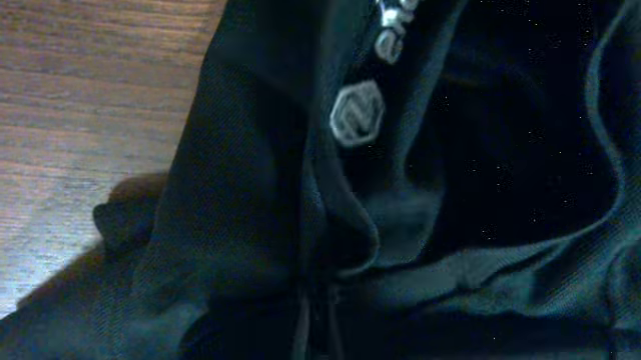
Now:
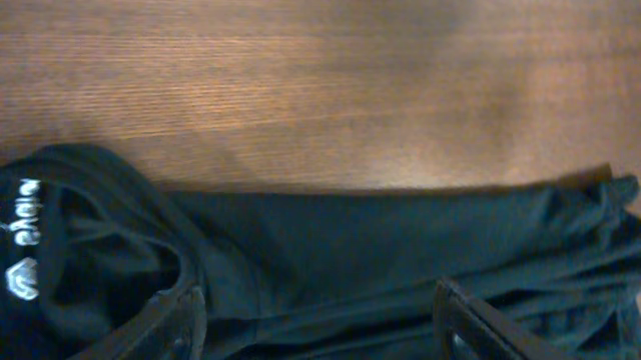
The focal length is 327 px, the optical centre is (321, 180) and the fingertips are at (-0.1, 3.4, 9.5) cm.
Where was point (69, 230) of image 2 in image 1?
[449, 56]
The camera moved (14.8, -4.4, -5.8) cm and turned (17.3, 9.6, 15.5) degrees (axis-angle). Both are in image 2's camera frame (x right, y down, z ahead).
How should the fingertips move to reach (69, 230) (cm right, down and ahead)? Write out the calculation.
Match in image 1: (449, 56)
Lens distortion: small
Corrected for the turn = (449, 56) rotated by (-17.3, -9.6, -15.5) degrees = (362, 143)
Disparity in x = 362 - 69 = 293 px
Pixels from centre = 362 - 321 = 41 px
Depth = (focal length * move right - pixels from centre * move ahead) / disparity = (327 * 14.8 - 41 * (-5.8)) / 293 = (4839.6 - (-237.8)) / 293 = 5077.4 / 293 = 17.3 cm
Right of the camera: about -13.5 cm
Down from the camera: about 2.7 cm
Offset = (right, down, depth) - fingertips = (-13.5, 2.7, 17.3) - (-0.1, 3.4, 9.5) = (-13.4, -0.7, 7.8) cm
Would the fingertips close on that exact spot? no
